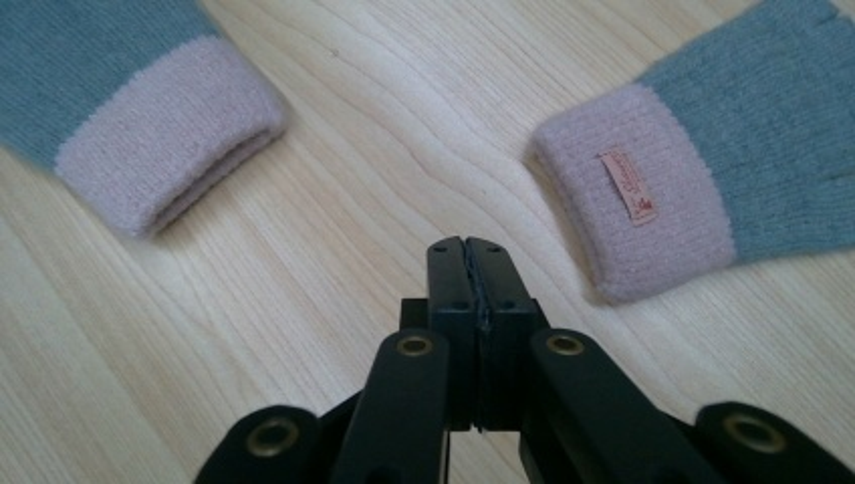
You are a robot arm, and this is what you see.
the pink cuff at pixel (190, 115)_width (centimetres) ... 5.4
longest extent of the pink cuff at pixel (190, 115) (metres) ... 0.083
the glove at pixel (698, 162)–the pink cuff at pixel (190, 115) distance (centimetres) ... 20.1
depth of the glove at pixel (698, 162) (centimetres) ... 17.1
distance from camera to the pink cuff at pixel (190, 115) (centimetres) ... 17.2
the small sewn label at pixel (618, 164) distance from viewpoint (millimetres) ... 171
